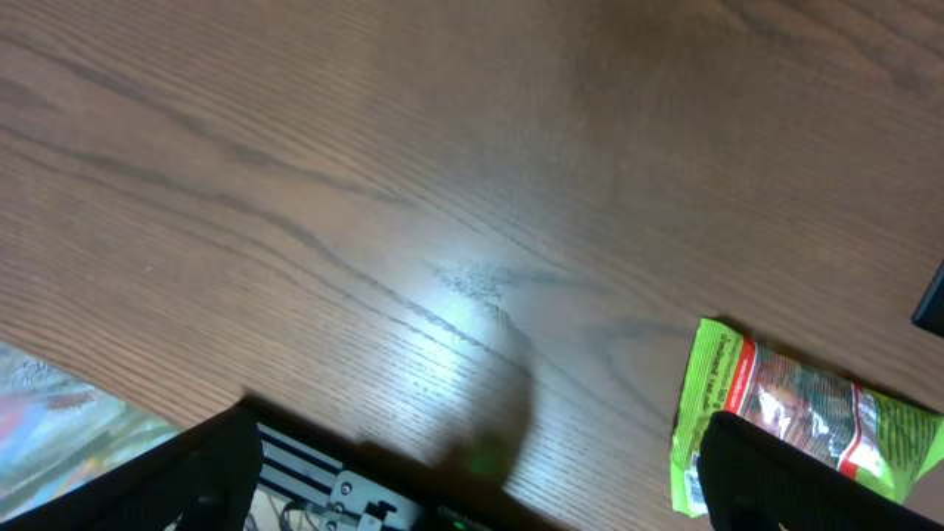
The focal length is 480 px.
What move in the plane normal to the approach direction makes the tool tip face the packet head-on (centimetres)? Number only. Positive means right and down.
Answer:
(24.2, 15.0)
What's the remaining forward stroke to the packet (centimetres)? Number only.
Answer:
14.8
